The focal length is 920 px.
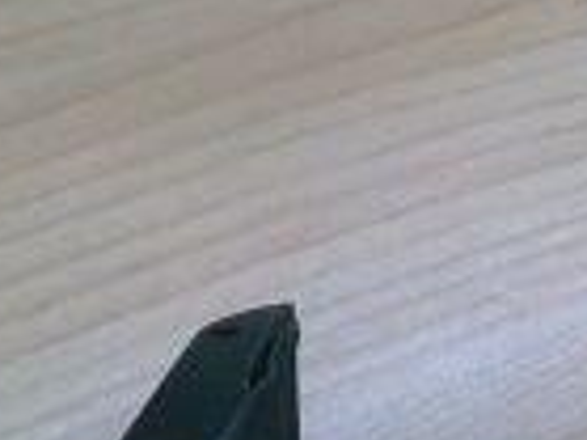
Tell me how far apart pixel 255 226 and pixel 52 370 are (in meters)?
0.039

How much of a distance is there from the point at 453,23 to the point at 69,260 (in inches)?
3.52

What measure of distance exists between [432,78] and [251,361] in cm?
10.4

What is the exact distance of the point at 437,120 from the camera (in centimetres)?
16.8

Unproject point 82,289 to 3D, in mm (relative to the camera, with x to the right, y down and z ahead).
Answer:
(-31, 11, 142)

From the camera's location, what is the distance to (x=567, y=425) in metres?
0.128

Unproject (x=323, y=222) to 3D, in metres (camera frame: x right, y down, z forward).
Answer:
(0.005, 0.001, 0.152)

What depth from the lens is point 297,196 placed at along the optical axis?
0.155m

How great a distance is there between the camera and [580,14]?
0.190 meters

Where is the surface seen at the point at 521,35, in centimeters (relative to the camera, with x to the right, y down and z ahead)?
(4.6, -3.7, 18.4)

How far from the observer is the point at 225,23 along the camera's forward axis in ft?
0.598

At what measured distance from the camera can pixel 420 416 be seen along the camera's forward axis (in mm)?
129

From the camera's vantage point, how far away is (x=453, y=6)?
189mm

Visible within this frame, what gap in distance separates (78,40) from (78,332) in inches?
2.49

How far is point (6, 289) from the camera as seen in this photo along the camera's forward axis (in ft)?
0.465

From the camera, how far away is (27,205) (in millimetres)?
152

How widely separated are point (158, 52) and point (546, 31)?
76 mm

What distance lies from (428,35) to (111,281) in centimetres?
8.0
